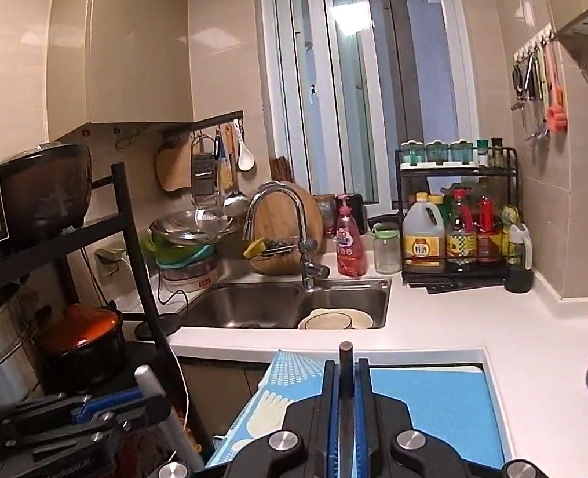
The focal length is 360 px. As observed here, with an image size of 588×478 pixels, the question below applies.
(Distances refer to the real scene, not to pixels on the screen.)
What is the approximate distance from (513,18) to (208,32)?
111.6 cm

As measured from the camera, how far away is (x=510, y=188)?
3.352ft

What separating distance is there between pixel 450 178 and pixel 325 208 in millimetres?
460

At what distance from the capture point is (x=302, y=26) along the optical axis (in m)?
1.287

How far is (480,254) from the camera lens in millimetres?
1012

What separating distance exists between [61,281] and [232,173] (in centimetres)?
74.2

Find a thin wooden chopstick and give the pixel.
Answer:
(346, 369)

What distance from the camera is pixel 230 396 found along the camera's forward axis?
2.992 ft

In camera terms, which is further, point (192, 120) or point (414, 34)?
point (192, 120)

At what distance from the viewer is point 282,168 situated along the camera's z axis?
1357mm

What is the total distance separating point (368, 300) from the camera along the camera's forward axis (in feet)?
3.671

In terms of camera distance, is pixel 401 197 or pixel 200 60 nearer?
pixel 401 197

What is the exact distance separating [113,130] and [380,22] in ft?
3.513

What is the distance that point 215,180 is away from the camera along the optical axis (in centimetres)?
138.4

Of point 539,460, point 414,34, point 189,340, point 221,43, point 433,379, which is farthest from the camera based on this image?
point 221,43

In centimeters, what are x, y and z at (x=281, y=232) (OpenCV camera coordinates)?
(-4.2, -2.4, 121.8)

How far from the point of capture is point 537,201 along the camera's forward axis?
2.726ft

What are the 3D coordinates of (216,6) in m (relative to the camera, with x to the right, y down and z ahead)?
(-0.352, -0.965, 1.217)
